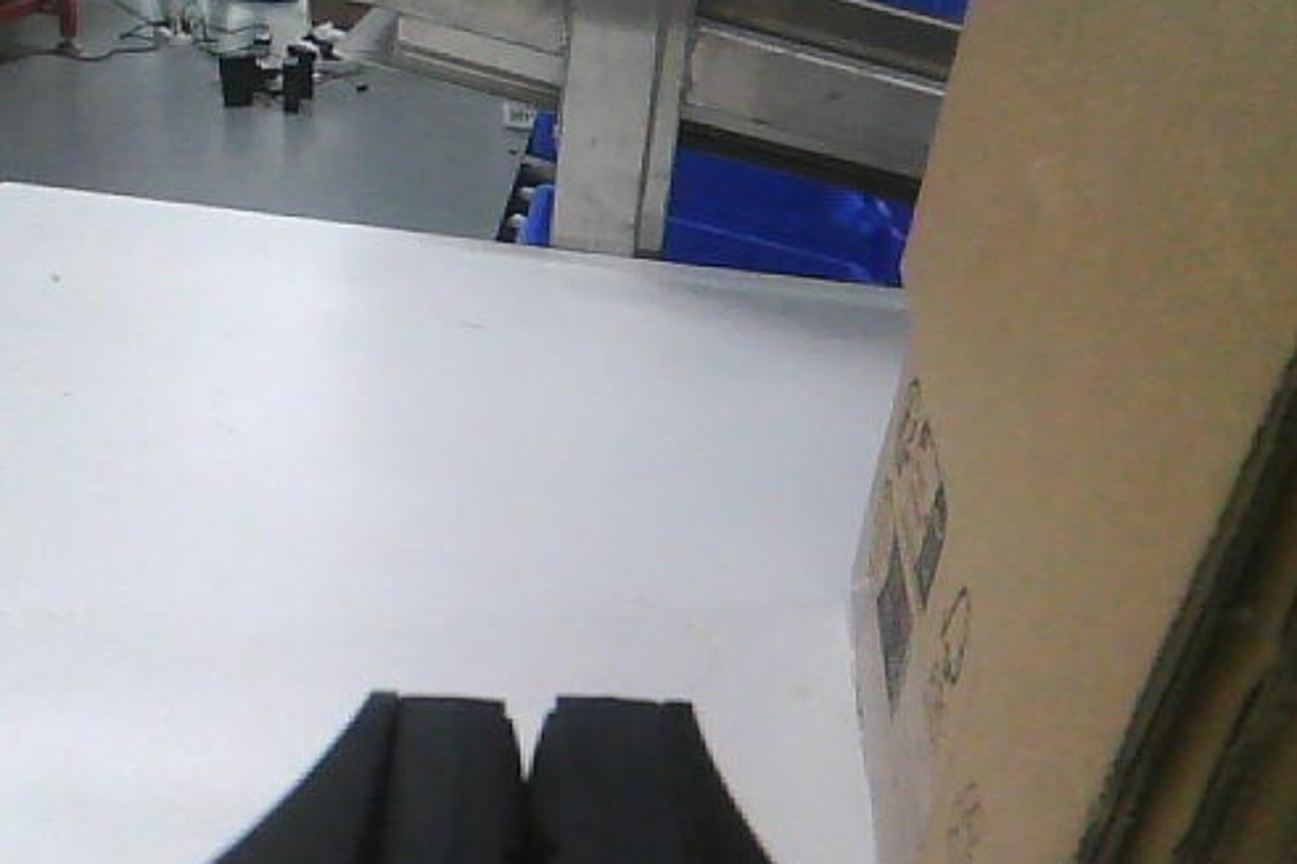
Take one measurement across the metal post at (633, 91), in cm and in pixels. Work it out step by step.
Actual span ≈ 6.4 cm
Edges: (565, 84), (680, 96)
Span in the image = √((680 - 565)² + (96 - 84)²) = 116 px
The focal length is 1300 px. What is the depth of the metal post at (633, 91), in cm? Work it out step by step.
Depth = focal length × actual span / span in the image = 1300 × 6.4 / 116 = 71.7 cm
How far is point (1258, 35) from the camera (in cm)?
15.0
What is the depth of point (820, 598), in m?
0.455
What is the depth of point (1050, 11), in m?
0.249
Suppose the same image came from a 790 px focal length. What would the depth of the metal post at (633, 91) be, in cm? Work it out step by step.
Depth = focal length × actual span / span in the image = 790 × 6.4 / 116 = 43.6 cm
